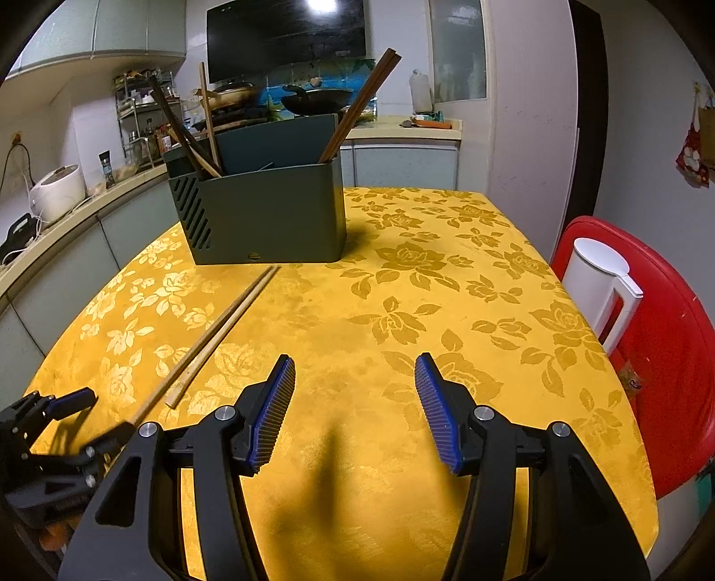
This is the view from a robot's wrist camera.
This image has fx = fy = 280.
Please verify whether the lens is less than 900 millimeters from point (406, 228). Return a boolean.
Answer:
True
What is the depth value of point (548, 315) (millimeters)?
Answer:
About 220 millimeters.
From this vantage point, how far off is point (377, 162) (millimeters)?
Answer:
About 914 millimeters.
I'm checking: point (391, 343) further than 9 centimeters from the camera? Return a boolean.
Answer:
True
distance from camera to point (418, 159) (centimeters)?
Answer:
About 89.5 centimeters.
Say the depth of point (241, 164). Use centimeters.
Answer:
About 28.8 centimeters.
